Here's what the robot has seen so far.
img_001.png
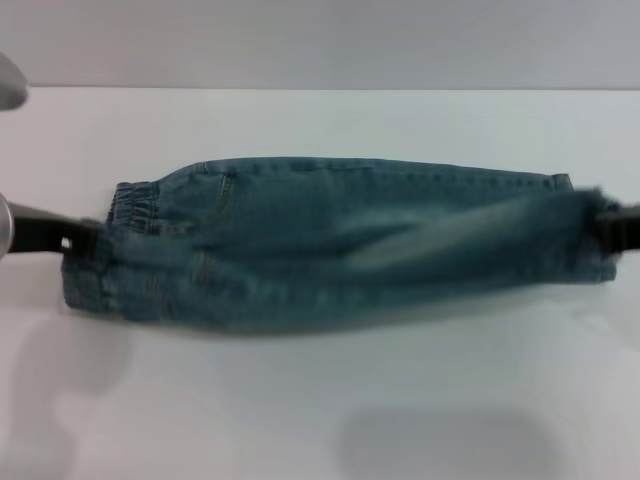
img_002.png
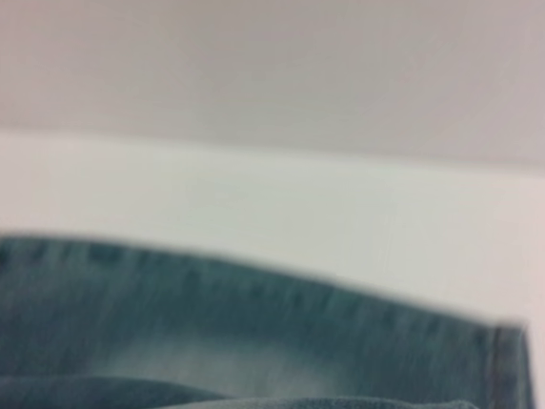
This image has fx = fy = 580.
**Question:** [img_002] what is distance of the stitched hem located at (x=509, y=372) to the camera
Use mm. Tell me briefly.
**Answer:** Roughly 340 millimeters from the viewpoint.

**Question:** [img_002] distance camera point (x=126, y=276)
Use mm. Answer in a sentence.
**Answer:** The camera is 417 millimeters from point (x=126, y=276).

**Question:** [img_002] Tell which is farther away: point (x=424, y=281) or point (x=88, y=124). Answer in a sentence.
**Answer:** It's point (x=88, y=124).

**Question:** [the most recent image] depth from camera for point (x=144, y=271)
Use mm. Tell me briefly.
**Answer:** 419 millimeters.

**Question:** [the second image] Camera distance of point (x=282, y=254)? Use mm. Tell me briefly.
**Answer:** Depth: 424 millimeters.

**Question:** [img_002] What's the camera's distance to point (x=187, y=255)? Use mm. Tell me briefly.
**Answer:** Roughly 430 millimeters from the viewpoint.

